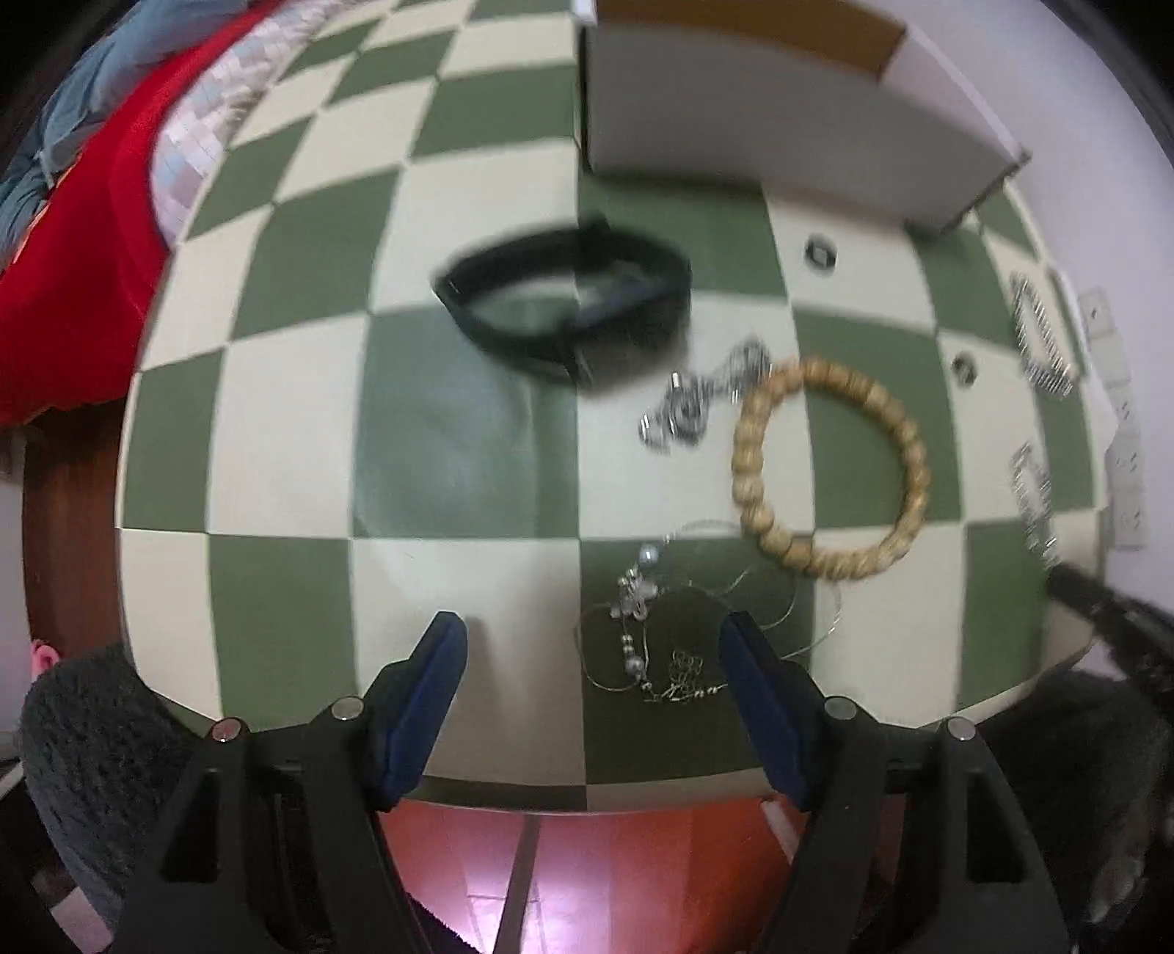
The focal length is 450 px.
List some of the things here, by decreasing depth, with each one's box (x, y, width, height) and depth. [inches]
- silver beaded necklace: [638, 337, 133, 115]; 5.4 in
- wooden bead bracelet: [732, 357, 198, 223]; 5.3 in
- silver beaded necklace: [575, 520, 267, 182]; 5.2 in
- black fitness band: [434, 219, 257, 166]; 4.3 in

